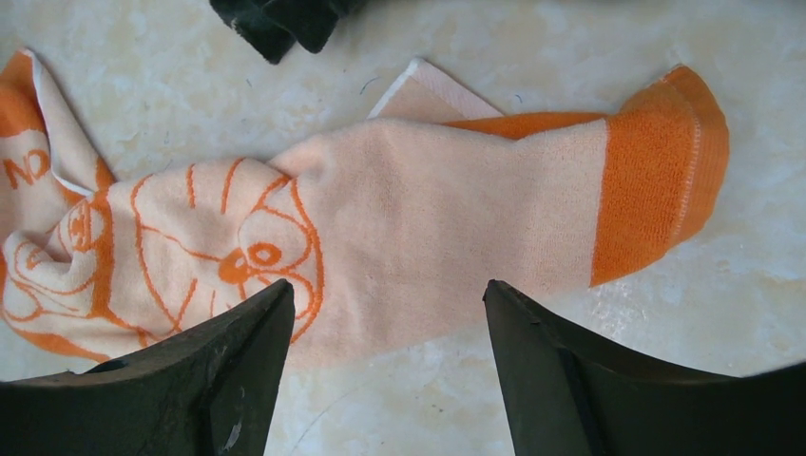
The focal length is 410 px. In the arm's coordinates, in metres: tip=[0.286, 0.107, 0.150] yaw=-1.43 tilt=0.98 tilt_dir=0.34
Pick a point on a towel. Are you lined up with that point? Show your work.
Towel: pixel (404, 209)
Spot straight below the gripper: (452, 277)
Gap right in the picture ~ -0.031 m
Gap up in the picture ~ 0.046 m
Picture right, in the arm's axes = (cos(yaw), sin(yaw)) = (cos(-1.43), sin(-1.43)) = (0.140, -0.990)
Picture up, in the arm's axes = (-sin(yaw), cos(yaw)) = (0.990, 0.140)
Move = gap right * picture right + gap up * picture up = -0.031 * (0.140, -0.990) + 0.046 * (0.990, 0.140) = (0.041, 0.037) m
New position = tip + move = (0.286, 0.107) + (0.041, 0.037) = (0.327, 0.144) m
Distance to move = sqrt(0.041**2 + 0.037**2) = 0.055 m
Lined up (within 0.02 m)? 0.055 >= 0.02, so no
